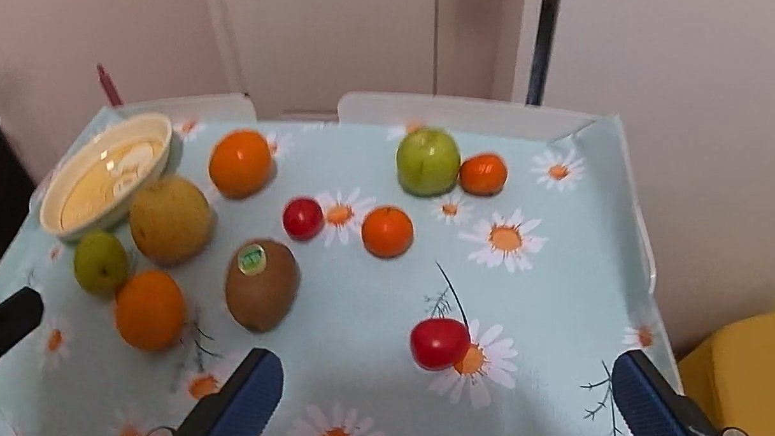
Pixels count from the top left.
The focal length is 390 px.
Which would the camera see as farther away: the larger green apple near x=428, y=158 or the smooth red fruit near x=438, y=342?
larger green apple

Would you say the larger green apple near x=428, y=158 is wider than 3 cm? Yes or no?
yes

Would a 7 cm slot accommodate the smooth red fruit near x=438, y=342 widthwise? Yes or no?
yes

